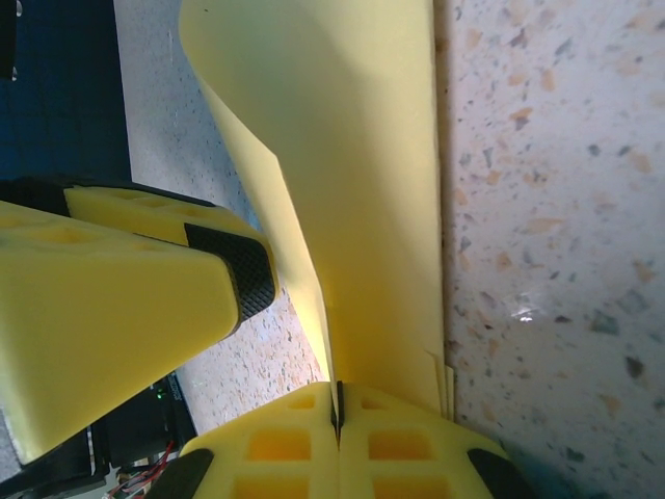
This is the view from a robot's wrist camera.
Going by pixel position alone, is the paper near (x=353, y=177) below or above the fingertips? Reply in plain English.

The paper near (x=353, y=177) appears above the fingertips in the shot.

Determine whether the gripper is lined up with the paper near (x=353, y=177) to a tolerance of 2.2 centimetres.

no

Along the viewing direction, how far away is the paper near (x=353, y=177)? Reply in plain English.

Approximately 8.7 centimetres.

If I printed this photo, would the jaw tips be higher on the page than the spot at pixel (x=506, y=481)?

Yes.

